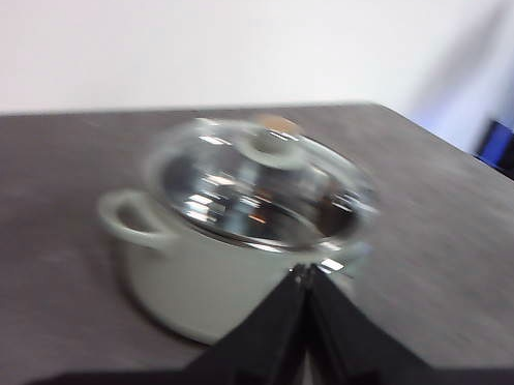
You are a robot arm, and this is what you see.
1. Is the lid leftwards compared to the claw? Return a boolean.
true
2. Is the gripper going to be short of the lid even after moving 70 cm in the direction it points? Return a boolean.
false
